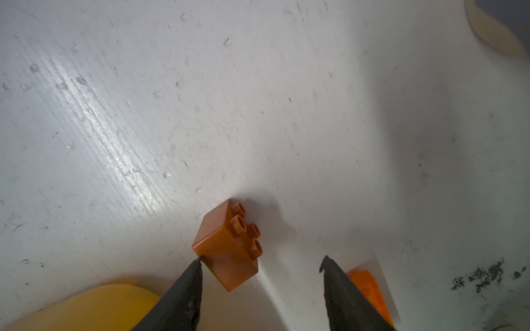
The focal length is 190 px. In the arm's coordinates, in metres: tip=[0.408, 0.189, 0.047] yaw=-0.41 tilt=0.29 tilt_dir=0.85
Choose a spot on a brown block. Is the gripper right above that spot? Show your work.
Brown block: pixel (226, 249)
Going straight down, the gripper lands at: (261, 260)
Offset right in the picture ~ -0.017 m
Offset up in the picture ~ 0.010 m
Picture right, in the arm's axes = (cos(yaw), sin(yaw)) = (cos(-0.41), sin(-0.41)) = (0.917, -0.399)
Picture up, in the arm's axes = (-sin(yaw), cos(yaw)) = (0.399, 0.917)
Move = offset right * picture right + offset up * picture up = -0.017 * (0.917, -0.399) + 0.010 * (0.399, 0.917) = (-0.012, 0.016) m
New position = tip + move = (0.408, 0.189) + (-0.012, 0.016) = (0.396, 0.205) m
Distance to move = sqrt((-0.012)**2 + 0.016**2) = 0.02000 m
Lined up (within 0.02 m)? 0.02000 >= 0.02, so no
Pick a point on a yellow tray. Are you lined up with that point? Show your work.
Yellow tray: pixel (85, 303)
Going straight down, the gripper lands at: (261, 260)
Offset right in the picture ~ -0.097 m
Offset up in the picture ~ -0.023 m
Picture right, in the arm's axes = (cos(yaw), sin(yaw)) = (cos(-0.41), sin(-0.41)) = (0.917, -0.399)
Picture up, in the arm's axes = (-sin(yaw), cos(yaw)) = (0.399, 0.917)
Move = offset right * picture right + offset up * picture up = -0.097 * (0.917, -0.399) + (-0.023) * (0.399, 0.917) = (-0.098, 0.018) m
New position = tip + move = (0.408, 0.189) + (-0.098, 0.018) = (0.310, 0.207) m
Distance to move = sqrt((-0.098)**2 + 0.018**2) = 0.100 m
Lined up (within 0.02 m)? 0.100 >= 0.02, so no
